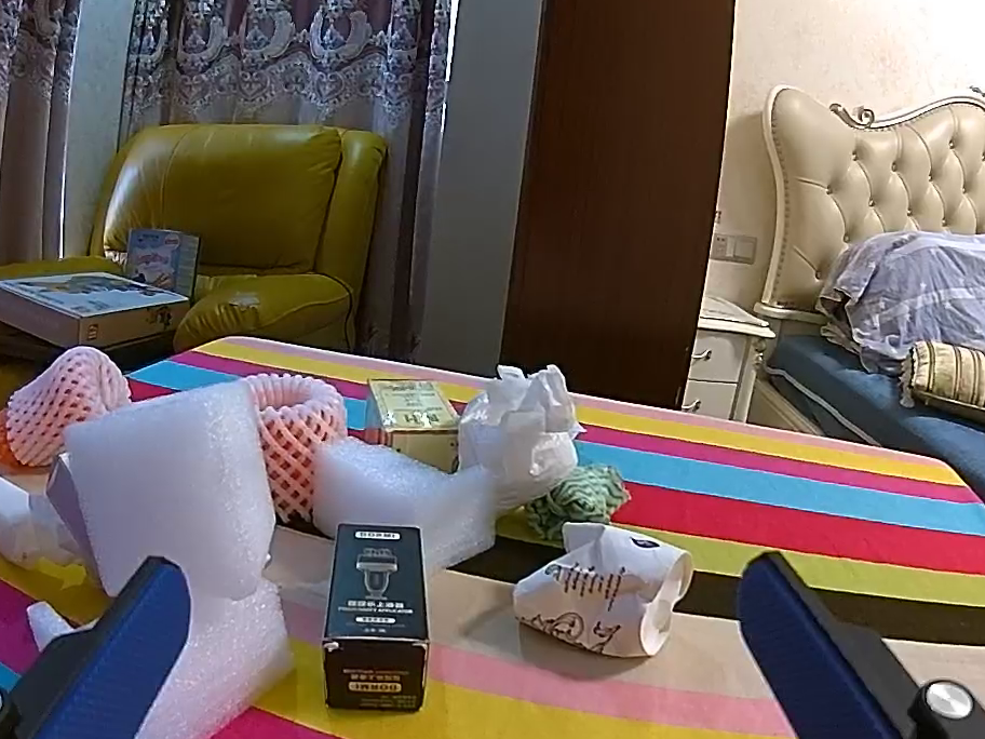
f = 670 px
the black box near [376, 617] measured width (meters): 0.04
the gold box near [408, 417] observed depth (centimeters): 41
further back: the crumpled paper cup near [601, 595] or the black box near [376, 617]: crumpled paper cup
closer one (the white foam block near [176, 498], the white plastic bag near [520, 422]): white foam block
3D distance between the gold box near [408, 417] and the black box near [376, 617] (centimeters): 19
